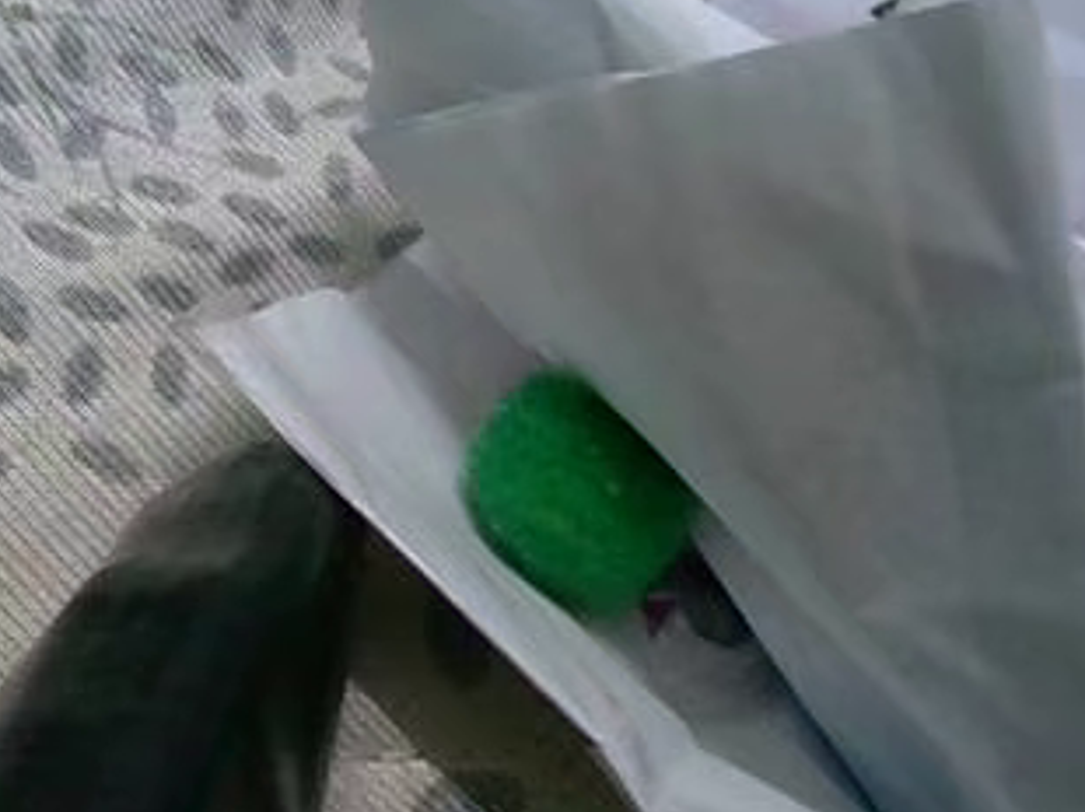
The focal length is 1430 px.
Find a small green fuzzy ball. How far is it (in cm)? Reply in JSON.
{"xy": [575, 484], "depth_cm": 10.0}
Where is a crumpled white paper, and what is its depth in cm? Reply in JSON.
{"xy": [869, 327], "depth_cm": 8.1}
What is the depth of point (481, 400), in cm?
11.1
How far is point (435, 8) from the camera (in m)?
0.104
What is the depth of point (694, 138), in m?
0.084
